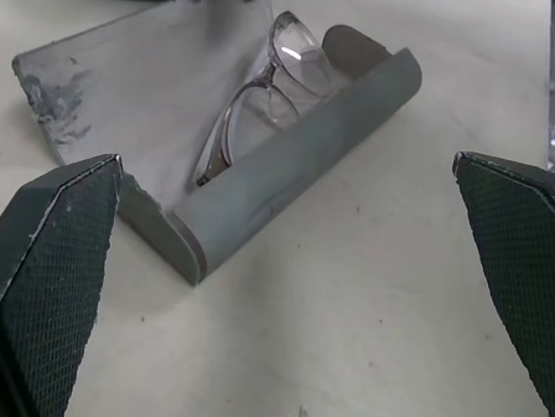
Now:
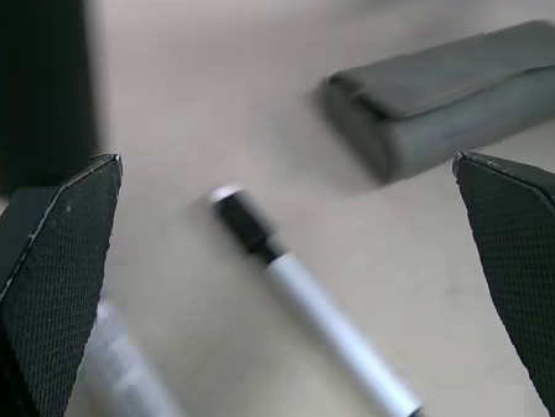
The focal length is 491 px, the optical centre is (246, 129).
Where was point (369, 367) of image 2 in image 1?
out of view
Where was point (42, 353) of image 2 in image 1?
on the gripper
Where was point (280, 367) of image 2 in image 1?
out of view
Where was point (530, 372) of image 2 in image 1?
on the gripper
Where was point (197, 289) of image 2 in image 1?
out of view
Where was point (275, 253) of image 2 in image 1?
out of view
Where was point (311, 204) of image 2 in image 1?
[94, 358]
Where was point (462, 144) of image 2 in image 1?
[284, 202]
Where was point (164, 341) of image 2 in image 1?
out of view
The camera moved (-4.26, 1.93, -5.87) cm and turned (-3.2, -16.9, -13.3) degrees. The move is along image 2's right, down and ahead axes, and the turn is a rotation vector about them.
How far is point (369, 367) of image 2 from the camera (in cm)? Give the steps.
Match in image 1: out of view, so can't triangulate
Estimated depth ~ 16.1 cm
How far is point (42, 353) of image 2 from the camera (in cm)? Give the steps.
Match in image 1: it moves with the camera, so can't triangulate
Estimated depth ~ 6.6 cm
